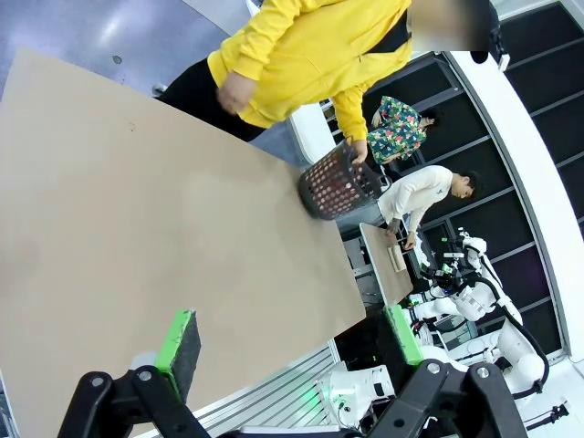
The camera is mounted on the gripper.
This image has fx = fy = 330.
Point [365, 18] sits 0.70 meters from the camera.
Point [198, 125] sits 0.73 meters from the camera.
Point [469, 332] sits 2.80 meters from the camera.
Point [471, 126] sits 3.06 meters from the camera.
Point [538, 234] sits 2.65 meters from the camera.
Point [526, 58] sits 2.67 meters from the camera.
